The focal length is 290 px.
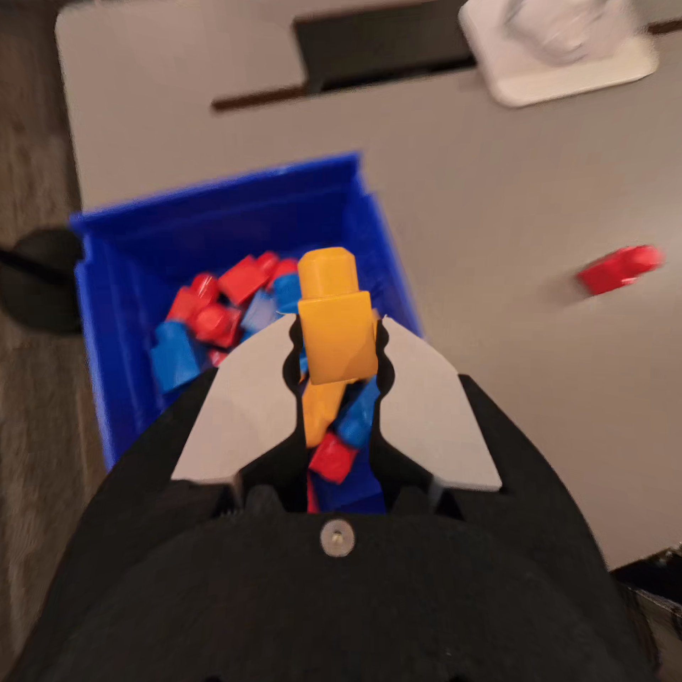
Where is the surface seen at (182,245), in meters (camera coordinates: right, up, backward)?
(-0.139, 0.084, -0.252)

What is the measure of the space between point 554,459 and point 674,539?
138mm

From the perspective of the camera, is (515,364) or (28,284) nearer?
(515,364)

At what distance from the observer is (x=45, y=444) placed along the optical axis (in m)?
0.95

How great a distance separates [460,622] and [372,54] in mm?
506

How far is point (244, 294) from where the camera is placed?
0.27m

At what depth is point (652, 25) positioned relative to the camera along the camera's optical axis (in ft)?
1.27

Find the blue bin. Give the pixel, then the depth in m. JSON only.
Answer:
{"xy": [111, 331], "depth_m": 0.204}

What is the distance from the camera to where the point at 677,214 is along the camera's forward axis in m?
0.35

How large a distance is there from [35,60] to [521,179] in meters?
1.93

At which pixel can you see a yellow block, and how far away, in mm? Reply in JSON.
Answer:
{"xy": [335, 329], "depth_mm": 125}

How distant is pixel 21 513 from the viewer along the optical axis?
918 mm

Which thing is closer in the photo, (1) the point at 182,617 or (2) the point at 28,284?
(1) the point at 182,617

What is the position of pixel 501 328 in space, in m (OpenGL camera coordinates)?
(0.174, 0.014, -0.312)

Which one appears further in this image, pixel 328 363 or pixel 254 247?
pixel 254 247

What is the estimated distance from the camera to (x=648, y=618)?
0.976ft

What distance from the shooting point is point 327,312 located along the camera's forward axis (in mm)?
123

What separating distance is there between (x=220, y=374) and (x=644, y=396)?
0.43 meters

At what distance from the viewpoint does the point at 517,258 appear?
0.33 meters
